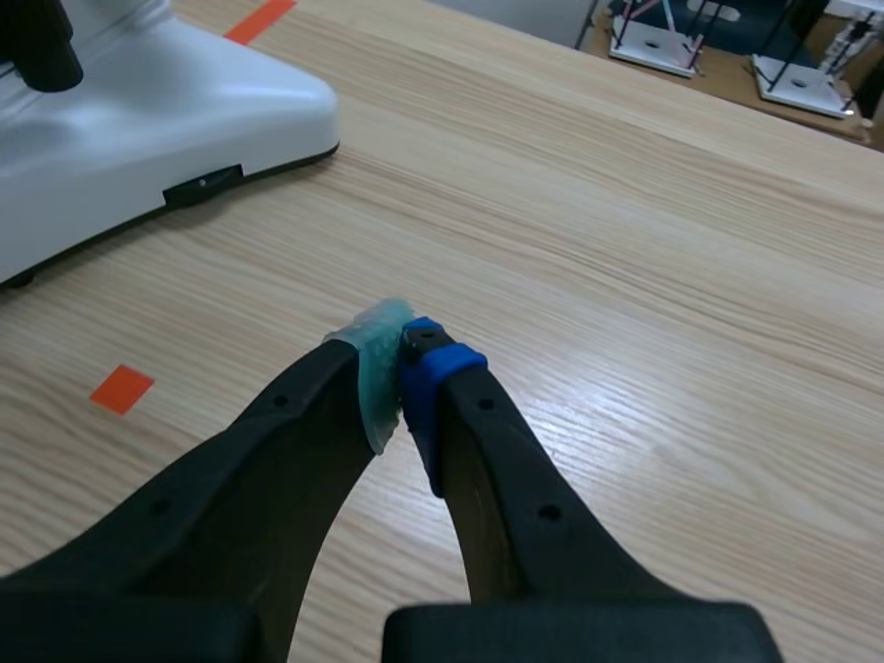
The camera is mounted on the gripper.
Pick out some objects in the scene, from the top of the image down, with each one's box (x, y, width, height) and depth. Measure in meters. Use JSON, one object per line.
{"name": "white microscope base", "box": [0, 3, 338, 280], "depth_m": 0.263}
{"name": "white metal plate", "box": [609, 17, 87, 60], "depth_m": 0.984}
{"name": "white metal plate", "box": [753, 55, 99, 64], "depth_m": 0.972}
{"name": "orange tape piece", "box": [90, 365, 65, 51], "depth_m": 0.241}

